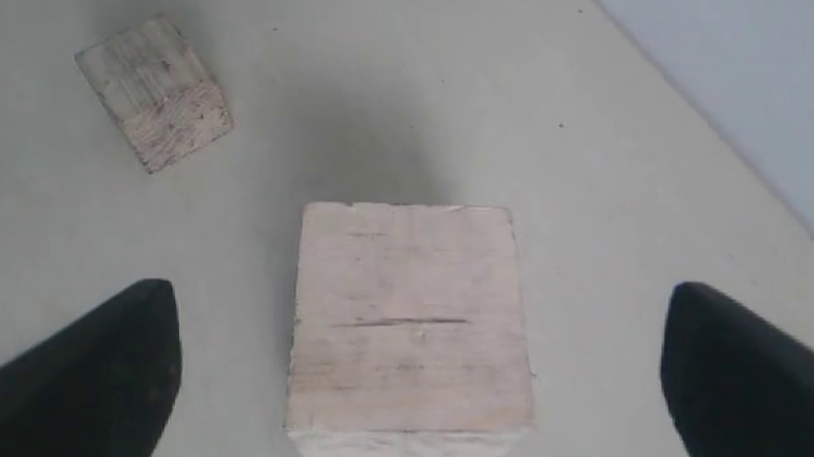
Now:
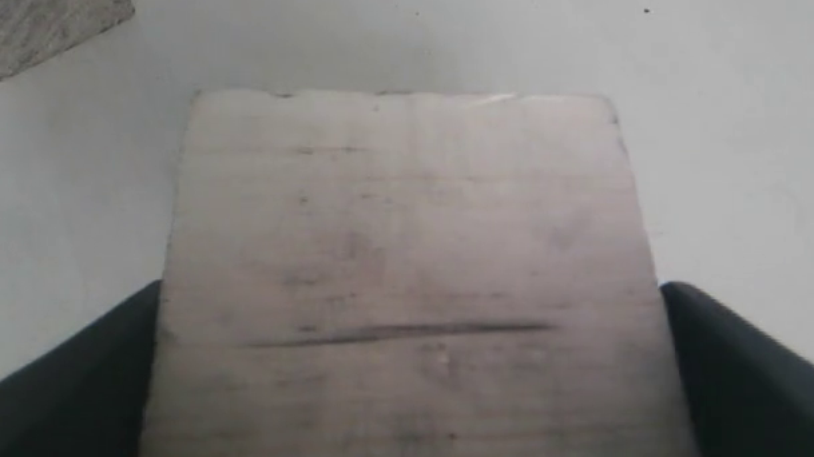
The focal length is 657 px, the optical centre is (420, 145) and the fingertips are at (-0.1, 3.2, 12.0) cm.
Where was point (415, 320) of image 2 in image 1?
[408, 316]
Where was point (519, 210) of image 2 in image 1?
[459, 266]
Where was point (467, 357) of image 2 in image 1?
[430, 333]
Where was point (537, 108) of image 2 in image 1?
[472, 214]
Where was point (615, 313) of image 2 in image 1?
[499, 316]
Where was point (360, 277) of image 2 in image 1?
[383, 296]
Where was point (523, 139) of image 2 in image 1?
[464, 230]
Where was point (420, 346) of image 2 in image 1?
[410, 328]
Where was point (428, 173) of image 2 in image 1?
[416, 247]
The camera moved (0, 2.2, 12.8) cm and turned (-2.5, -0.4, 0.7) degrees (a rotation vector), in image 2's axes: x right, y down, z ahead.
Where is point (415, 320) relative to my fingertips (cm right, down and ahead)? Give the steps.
Same point in image 1: (408, 316)
Lens distortion: small
Corrected for the turn = (408, 316) rotated by (2.5, 0.4, -0.7) degrees = (415, 286)
Shift in y = 286 - 320 = -34 px
Pixels from centre = 286 - 145 = 141 px
Depth = (focal length · move down - pixels from centre · move ahead) / shift = (657 · 2.2 - 141 · 12.8) / (-34) = (1445.4 - 1804.8) / (-34) = -359.4 / (-34) = 10.6 cm
Right of the camera = (x - centre x) · depth / focal length = (415 - 420) · 10.6 / 657 = -0.1 cm
Down from the camera = (y - centre y) · depth / focal length = (320 - 145) · 10.6 / 657 = 2.8 cm
Offset = (right, down, depth) - fingertips = (-0.1, 2.8, 10.6) - (-0.1, 3.2, 12.0) = (0.0, -0.4, -1.4) cm
If I closed now, would that point be between the fingertips? maybe
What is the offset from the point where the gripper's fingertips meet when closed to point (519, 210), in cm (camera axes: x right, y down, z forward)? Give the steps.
Same point in image 1: (459, 266)
Lens distortion: small
Corrected for the turn = (459, 266) rotated by (2.5, 0.4, -0.7) degrees = (465, 236)
Shift in x = 465 - 519 = -54 px
Pixels from centre = 465 - 420 = 45 px
Depth = (focal length · move right - pixels from centre · move ahead) / shift = (657 · 0 - 45 · 12.8) / (-54) = (0 - 576) / (-54) = -576 / (-54) = 10.7 cm
Right of the camera = (x - centre x) · depth / focal length = (519 - 420) · 10.7 / 657 = 1.6 cm
Down from the camera = (y - centre y) · depth / focal length = (210 - 145) · 10.7 / 657 = 1.1 cm
Offset = (right, down, depth) - fingertips = (1.6, 1.1, 10.7) - (-0.1, 3.2, 12.0) = (1.7, -2.1, -1.3) cm
If I closed now, would that point be between the fingertips? no
